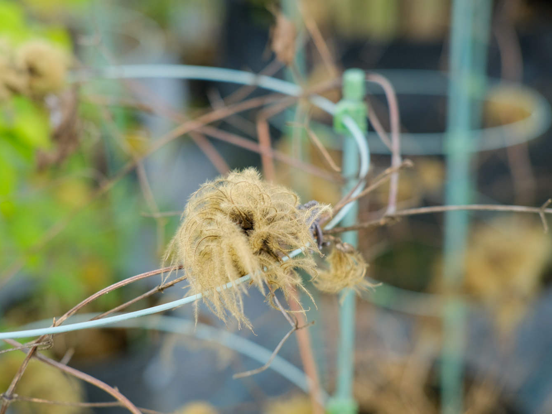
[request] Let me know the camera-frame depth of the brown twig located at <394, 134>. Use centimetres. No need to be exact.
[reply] 30 cm
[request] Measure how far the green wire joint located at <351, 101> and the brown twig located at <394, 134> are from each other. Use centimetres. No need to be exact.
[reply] 2 cm
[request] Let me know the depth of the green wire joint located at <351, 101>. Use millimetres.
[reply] 314 mm
